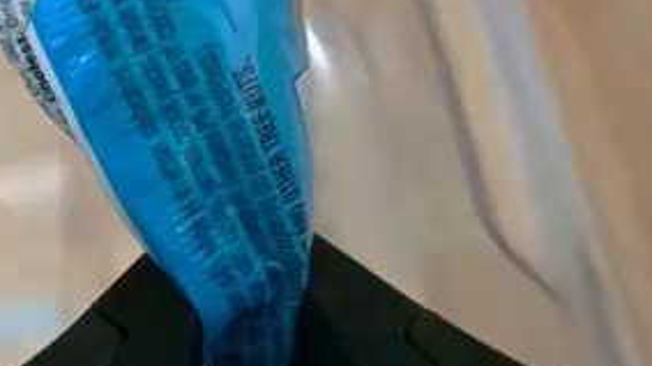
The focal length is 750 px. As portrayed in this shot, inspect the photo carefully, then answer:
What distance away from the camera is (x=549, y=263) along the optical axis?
0.217 m

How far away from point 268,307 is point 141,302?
1.4 centimetres

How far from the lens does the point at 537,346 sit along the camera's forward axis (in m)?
0.211

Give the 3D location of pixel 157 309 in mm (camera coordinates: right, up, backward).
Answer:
(-17, -13, -74)

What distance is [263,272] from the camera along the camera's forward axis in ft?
0.264

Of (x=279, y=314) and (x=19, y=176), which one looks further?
(x=19, y=176)

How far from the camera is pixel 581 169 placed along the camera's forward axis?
0.223 metres

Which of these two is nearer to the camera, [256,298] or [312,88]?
[256,298]

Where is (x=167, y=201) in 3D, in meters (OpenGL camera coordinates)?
(-0.016, -0.002, -0.075)

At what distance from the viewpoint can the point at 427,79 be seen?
0.762 feet

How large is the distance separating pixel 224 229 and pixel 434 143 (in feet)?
0.510

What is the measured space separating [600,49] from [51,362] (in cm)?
20.5

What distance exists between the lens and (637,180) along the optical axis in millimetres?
222

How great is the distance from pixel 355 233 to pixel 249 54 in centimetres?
14.9

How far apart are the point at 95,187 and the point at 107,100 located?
0.165 m

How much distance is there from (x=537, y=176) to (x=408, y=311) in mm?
154

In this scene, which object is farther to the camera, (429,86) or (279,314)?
(429,86)

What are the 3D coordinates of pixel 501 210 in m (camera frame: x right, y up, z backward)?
(0.047, -0.007, -0.221)

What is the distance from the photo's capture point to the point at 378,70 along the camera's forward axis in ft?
0.766

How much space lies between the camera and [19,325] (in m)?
0.217

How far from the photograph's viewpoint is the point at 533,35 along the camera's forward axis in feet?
0.768
